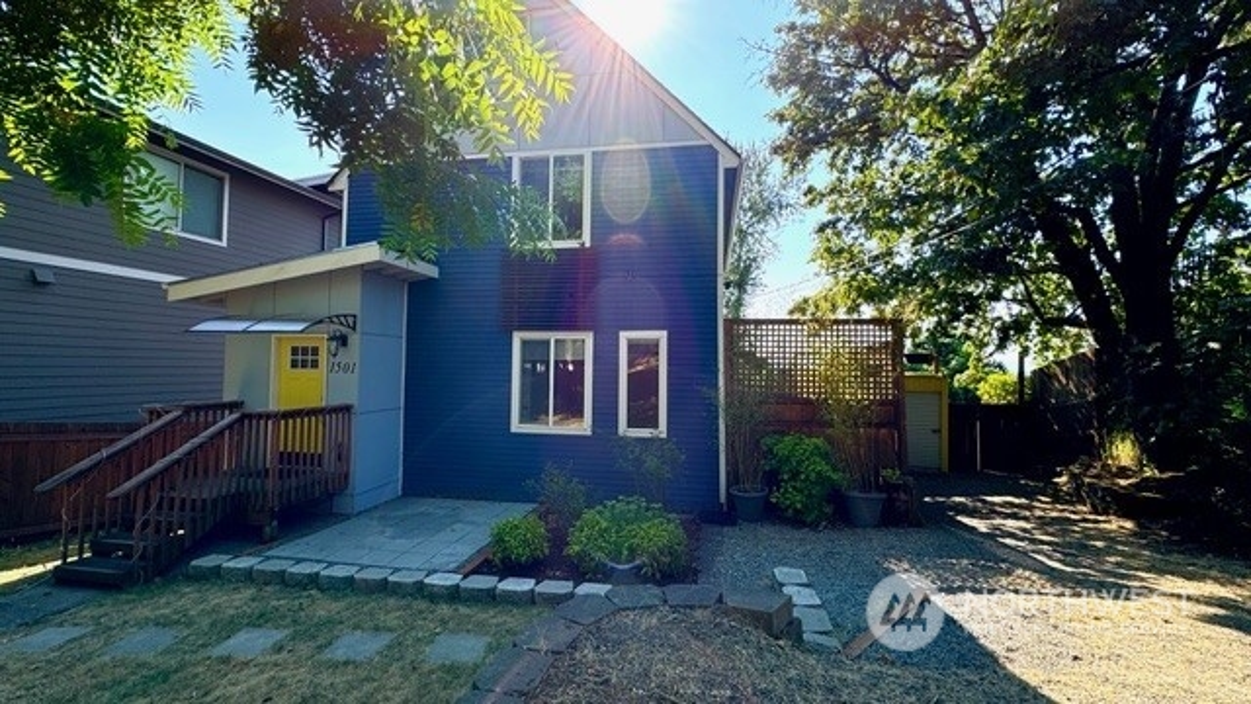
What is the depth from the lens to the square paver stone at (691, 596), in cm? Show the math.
Opposite edges: (663, 596), (721, 595)
Real span across the view ~ 40.5 cm
Apparent span = sqrt((721 - 663)**2 + (596 - 595)**2) = 58 px
Focal length ~ 550 px
Depth = focal length * real span / apparent span = 550 * 40.5 / 58 = 384.1 cm
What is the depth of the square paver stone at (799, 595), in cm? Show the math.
Opposite edges: (782, 587), (821, 603)
Real span across the view ~ 37.1 cm
Apparent span = sqrt((821 - 782)**2 + (603 - 587)**2) = 42 px
Depth = focal length * real span / apparent span = 550 * 37.1 / 42 = 485.8 cm
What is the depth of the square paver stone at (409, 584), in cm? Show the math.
Opposite edges: (387, 581), (422, 583)
Real span across the view ~ 31.8 cm
Apparent span = sqrt((422 - 387)**2 + (583 - 581)**2) = 35 px
Depth = focal length * real span / apparent span = 550 * 31.8 / 35 = 499.7 cm
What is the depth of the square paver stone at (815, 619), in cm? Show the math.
Opposite edges: (793, 615), (829, 617)
Real span across the view ~ 27.4 cm
Apparent span = sqrt((829 - 793)**2 + (617 - 615)**2) = 36 px
Depth = focal length * real span / apparent span = 550 * 27.4 / 36 = 418.6 cm
